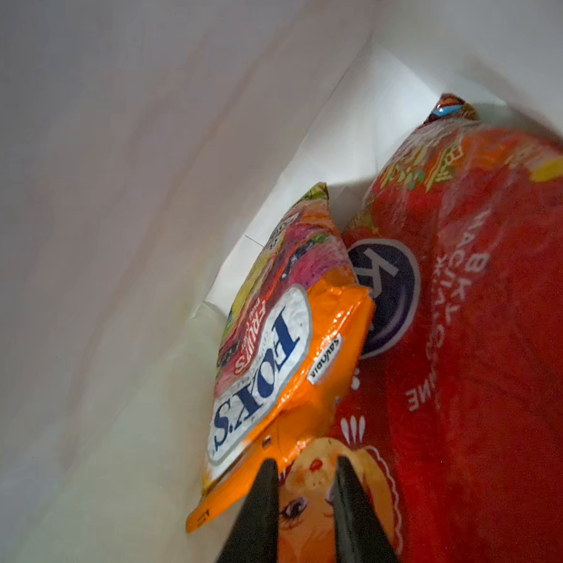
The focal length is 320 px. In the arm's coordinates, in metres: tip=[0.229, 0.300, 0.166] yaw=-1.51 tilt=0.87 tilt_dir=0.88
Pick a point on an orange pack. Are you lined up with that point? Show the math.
Orange pack: pixel (301, 311)
Where the gripper would land if lowered vertically: (349, 445)
Offset right in the picture ≈ -0.025 m
Offset up in the picture ≈ 0.046 m
Picture right, in the arm's axes = (cos(yaw), sin(yaw)) = (cos(-1.51), sin(-1.51)) = (0.061, -0.998)
Picture up, in the arm's axes = (-sin(yaw), cos(yaw)) = (0.998, 0.061)
Move = offset right · picture right + offset up · picture up = -0.025 · (0.061, -0.998) + 0.046 · (0.998, 0.061) = (0.044, 0.028) m
New position = tip + move = (0.229, 0.300) + (0.044, 0.028) = (0.273, 0.328) m
Distance to move = √(0.044² + 0.028²) = 0.052 m
Lined up (within 0.02 m)? 0.052 ≥ 0.02, so no
